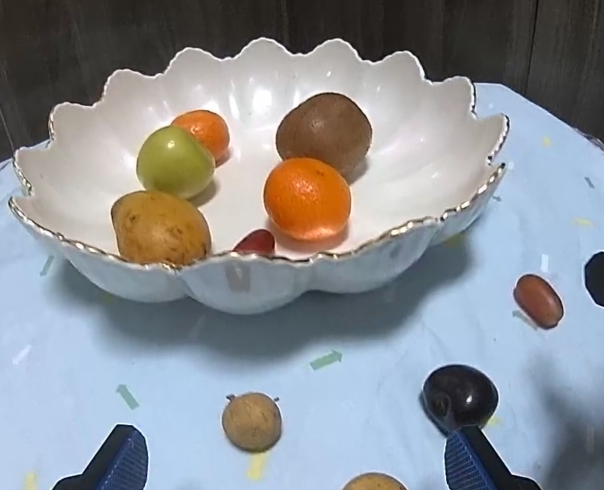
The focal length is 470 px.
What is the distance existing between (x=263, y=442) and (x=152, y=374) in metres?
0.065

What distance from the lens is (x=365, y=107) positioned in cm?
34.3

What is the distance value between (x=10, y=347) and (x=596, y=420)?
28.6cm

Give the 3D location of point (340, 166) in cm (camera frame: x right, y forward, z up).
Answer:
(2.3, 27.7, 4.7)

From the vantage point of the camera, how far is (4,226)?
29.2 centimetres

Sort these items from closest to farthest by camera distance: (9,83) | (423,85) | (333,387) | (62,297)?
(333,387)
(62,297)
(423,85)
(9,83)

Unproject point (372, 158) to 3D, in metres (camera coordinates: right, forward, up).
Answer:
(0.049, 0.319, 0.061)

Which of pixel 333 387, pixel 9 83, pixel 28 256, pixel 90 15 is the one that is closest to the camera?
pixel 333 387

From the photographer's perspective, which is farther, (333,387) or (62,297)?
(62,297)

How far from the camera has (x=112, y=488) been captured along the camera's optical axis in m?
0.084

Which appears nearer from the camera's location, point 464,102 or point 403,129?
point 464,102

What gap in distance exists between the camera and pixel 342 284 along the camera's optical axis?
183mm

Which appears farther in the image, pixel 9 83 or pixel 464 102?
pixel 9 83

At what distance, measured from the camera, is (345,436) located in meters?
0.168

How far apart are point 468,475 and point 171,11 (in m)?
0.604

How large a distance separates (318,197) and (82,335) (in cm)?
13.8

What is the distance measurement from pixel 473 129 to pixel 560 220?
0.085 meters

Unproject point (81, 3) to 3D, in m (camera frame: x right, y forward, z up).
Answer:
(-0.248, 0.440, 0.288)

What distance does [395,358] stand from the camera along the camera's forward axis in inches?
7.72

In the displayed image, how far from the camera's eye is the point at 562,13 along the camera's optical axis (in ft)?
1.276

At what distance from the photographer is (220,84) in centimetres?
35.9

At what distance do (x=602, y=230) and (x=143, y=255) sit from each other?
276 millimetres

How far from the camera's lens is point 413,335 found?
0.206 meters
